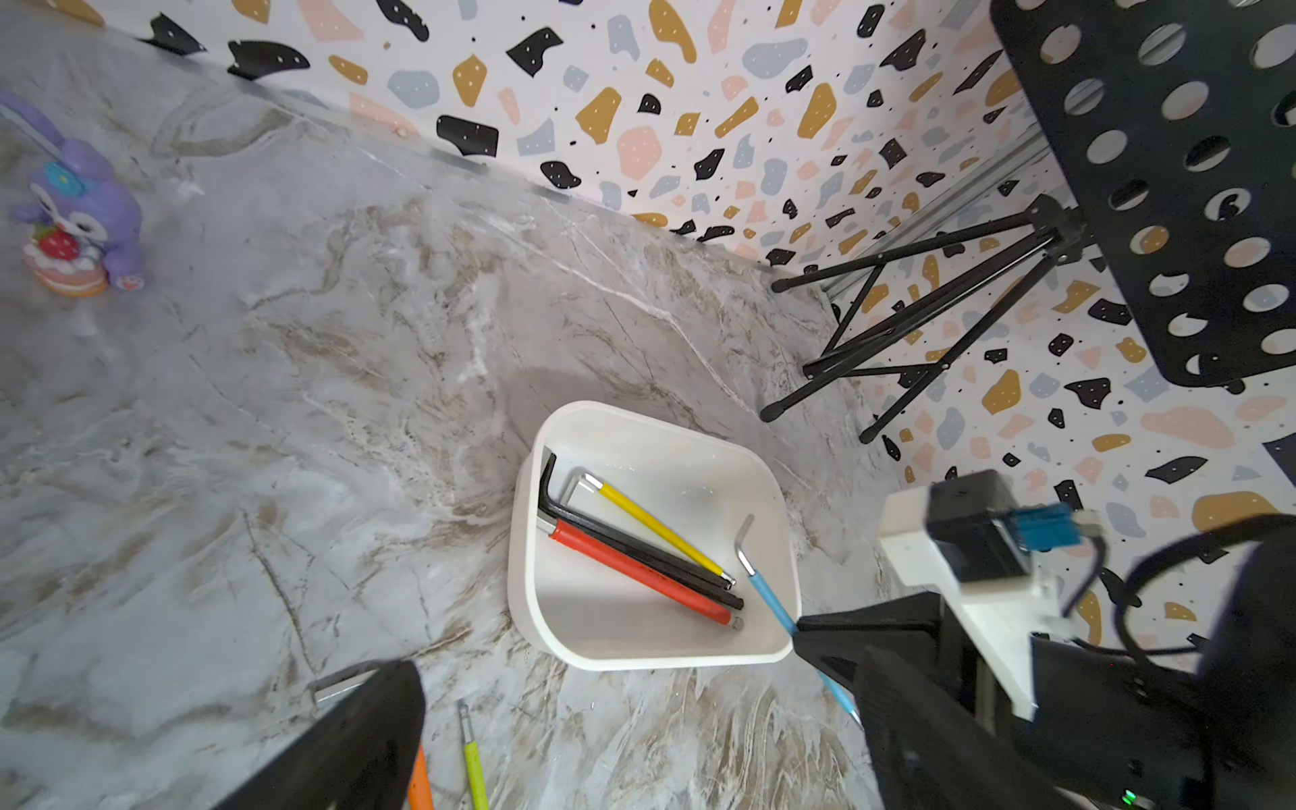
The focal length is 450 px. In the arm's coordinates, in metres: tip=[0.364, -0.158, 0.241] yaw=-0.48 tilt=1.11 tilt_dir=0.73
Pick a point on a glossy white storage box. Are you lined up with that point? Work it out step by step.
Glossy white storage box: pixel (587, 614)
Where the gripper would land if it went straight down: (410, 694)
Error right in the image ≈ 0.108 m
Error up in the image ≈ 0.047 m
Image right, in the arm's axes = (cos(yaw), sin(yaw)) = (cos(-0.48), sin(-0.48)) = (0.887, -0.462)
Image up, in the arm's axes = (-sin(yaw), cos(yaw)) = (0.462, 0.887)
Move = error right × image right + error up × image up = 0.108 × (0.887, -0.462) + 0.047 × (0.462, 0.887) = (0.118, -0.008) m
Goal = tip + move = (0.364, -0.158) + (0.118, -0.008) = (0.482, -0.166) m
Length of the move = √(0.118² + (-0.008)²) = 0.118 m
Lined up (within 0.02 m)? 0.118 ≥ 0.02, so no
